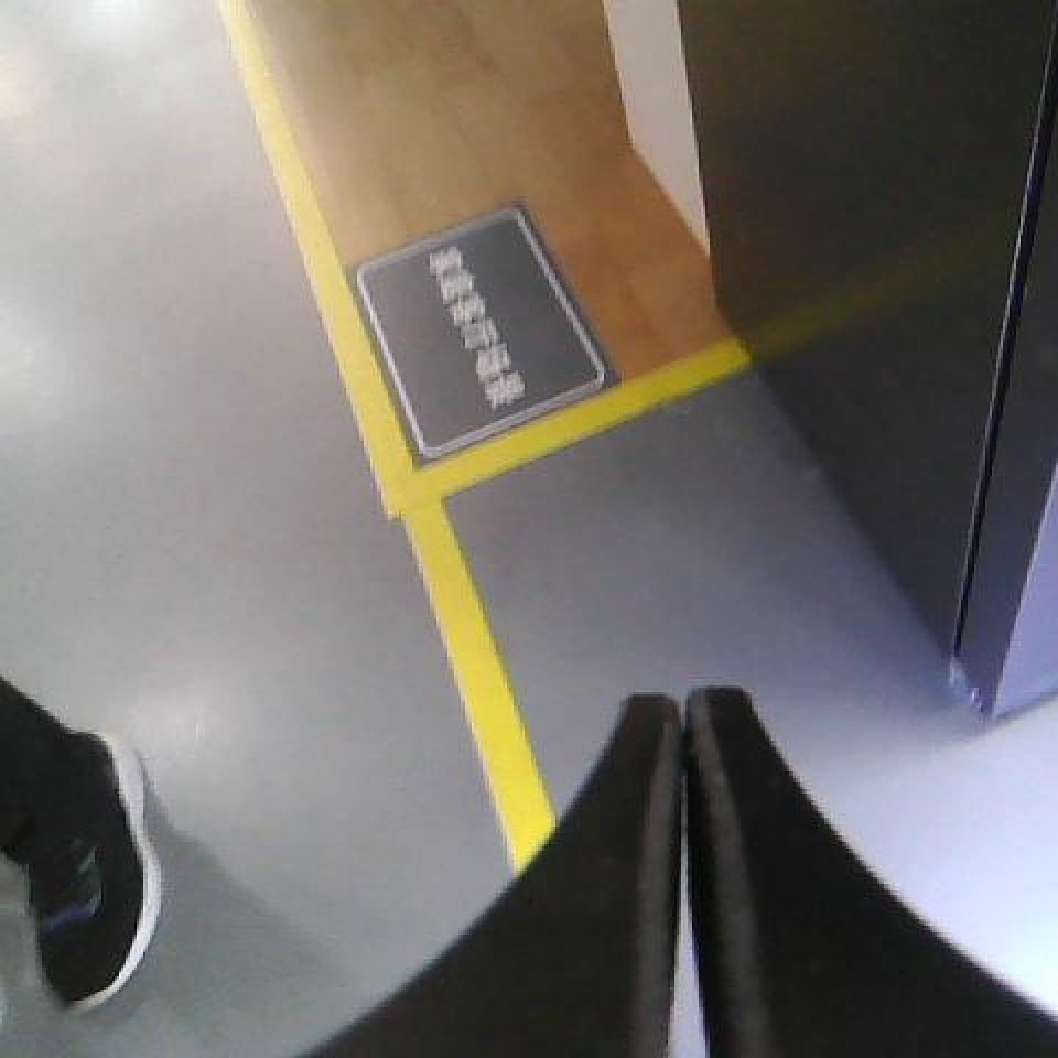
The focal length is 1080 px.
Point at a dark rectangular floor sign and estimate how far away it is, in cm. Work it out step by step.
Position in the image: (488, 342)
Edges: (387, 366), (568, 291)
Apparent size = √((568 - 387)² + (366 - 291)²) = 196 px
Physical size ≈ 27.9 cm
Depth = focal length × physical size / apparent size = 1080 × 27.9 / 196 = 153.7 cm
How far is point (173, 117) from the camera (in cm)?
192.6
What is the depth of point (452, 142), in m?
1.784
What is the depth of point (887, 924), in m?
0.072
